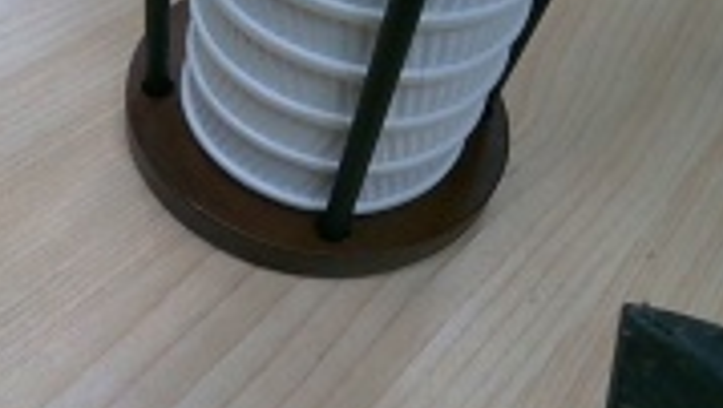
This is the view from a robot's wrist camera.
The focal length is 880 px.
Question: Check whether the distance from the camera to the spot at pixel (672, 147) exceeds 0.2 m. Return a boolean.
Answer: True

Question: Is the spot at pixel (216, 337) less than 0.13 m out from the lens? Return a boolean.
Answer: False

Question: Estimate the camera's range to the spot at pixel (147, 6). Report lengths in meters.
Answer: About 0.22 m

